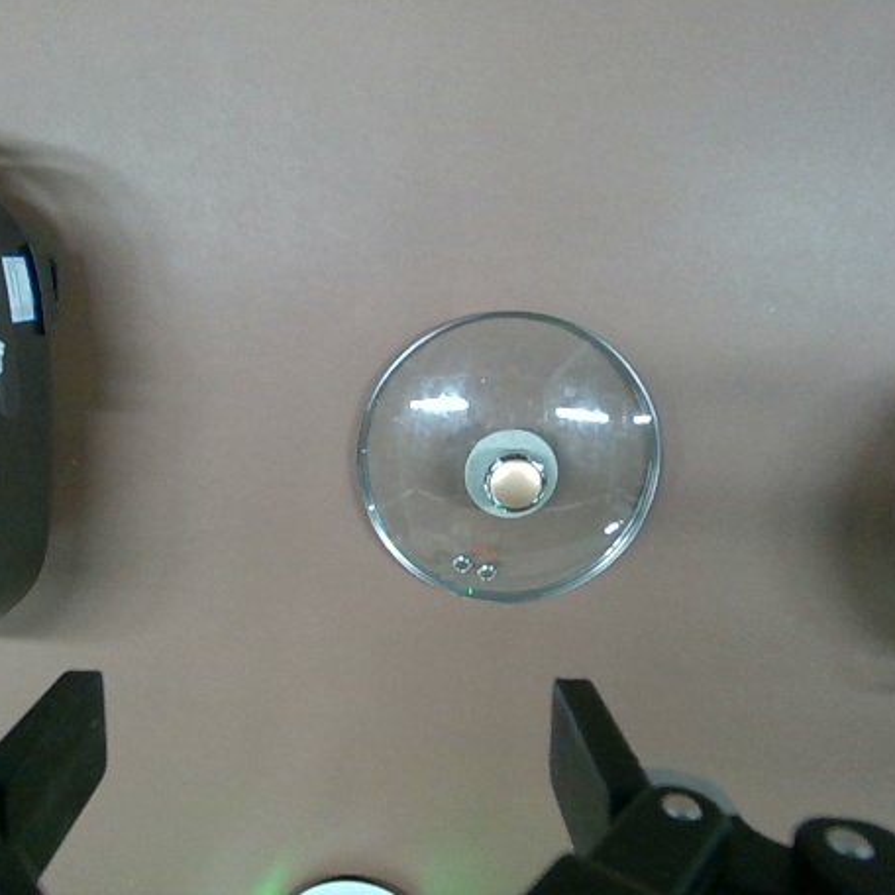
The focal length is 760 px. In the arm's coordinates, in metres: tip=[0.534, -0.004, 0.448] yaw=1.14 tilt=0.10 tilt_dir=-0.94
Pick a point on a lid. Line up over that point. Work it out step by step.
Lid: at (509, 442)
Going straight down, the gripper lands at: (392, 410)
Gap right in the image ~ 0.088 m
Gap up in the image ~ -0.022 m
Image right, in the arm's axes = (cos(yaw), sin(yaw)) = (cos(1.14), sin(1.14)) = (0.418, 0.909)
Image up, in the arm's axes = (-sin(yaw), cos(yaw)) = (-0.909, 0.418)
Move = gap right * image right + gap up * image up = 0.088 * (0.418, 0.909) + (-0.022) * (-0.909, 0.418) = (0.057, 0.071) m
Target = tip + move = (0.534, -0.004) + (0.057, 0.071) = (0.591, 0.067) m
Distance to move = sqrt(0.057**2 + 0.071**2) = 0.091 m
Lined up already (within 0.02 m)? 0.091 >= 0.02, so no
